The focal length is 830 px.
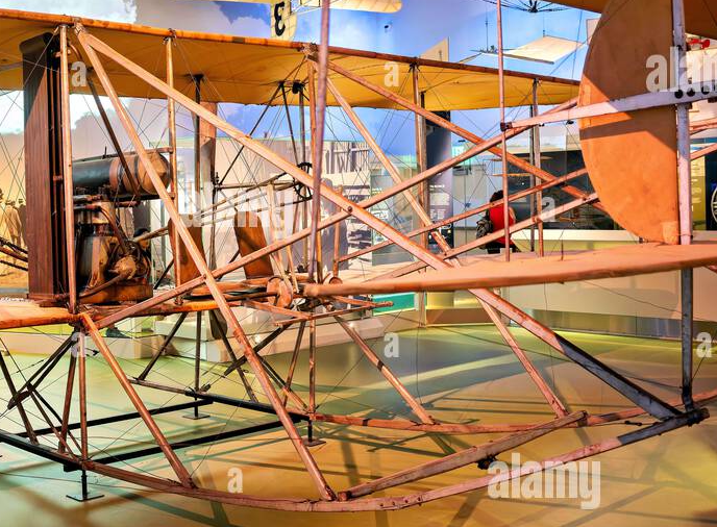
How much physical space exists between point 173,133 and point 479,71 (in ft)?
12.9

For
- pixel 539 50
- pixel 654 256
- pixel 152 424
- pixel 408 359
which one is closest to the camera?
pixel 654 256

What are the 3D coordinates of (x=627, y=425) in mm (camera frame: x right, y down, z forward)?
(2599, 1592, 8658)

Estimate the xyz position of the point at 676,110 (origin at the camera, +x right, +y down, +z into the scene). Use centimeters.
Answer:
(145, -71, 412)

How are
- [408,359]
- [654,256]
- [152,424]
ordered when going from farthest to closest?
[408,359], [152,424], [654,256]

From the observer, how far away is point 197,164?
23.5 ft

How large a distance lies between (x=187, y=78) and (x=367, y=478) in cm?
422

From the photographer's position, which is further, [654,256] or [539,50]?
[539,50]

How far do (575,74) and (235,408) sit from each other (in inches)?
499

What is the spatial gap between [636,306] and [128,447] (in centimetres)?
926

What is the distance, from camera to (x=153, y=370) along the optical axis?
1104cm

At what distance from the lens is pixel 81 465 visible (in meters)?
5.81

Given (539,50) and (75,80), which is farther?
(539,50)

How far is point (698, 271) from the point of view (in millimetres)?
13539

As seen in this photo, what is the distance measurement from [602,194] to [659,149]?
0.34 m

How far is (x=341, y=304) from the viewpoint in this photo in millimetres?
8504

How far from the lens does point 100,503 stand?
19.7 feet

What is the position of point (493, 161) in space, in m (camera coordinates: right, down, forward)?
(2.55, -1.97, 16.64)

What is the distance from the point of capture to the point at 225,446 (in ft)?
25.6

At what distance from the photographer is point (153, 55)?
7.11 meters

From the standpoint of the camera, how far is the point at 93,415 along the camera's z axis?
8802 mm

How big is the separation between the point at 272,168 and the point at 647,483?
9704 mm

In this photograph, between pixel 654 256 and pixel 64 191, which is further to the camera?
pixel 64 191
